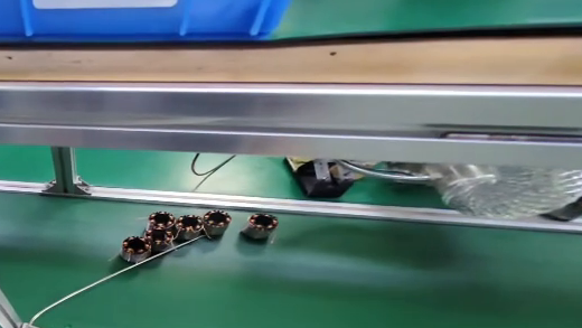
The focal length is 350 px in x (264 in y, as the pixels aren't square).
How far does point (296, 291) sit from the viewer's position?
0.692 metres

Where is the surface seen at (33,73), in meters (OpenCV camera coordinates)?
(-0.097, -0.059, 0.143)

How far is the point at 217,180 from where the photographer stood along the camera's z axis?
89.9 cm

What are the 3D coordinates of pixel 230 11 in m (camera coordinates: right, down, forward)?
(-0.021, -0.067, 0.150)

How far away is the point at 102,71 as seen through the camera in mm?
151

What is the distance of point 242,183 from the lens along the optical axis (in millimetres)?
912

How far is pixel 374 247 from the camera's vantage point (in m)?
0.827

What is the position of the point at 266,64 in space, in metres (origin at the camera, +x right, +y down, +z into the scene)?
(-0.010, -0.049, 0.169)

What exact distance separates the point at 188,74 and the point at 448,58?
0.084 meters

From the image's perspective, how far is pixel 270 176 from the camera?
934 mm

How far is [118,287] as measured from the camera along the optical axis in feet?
1.749

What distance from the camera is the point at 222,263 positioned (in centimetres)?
67.8

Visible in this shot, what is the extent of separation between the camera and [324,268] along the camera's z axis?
0.748 meters
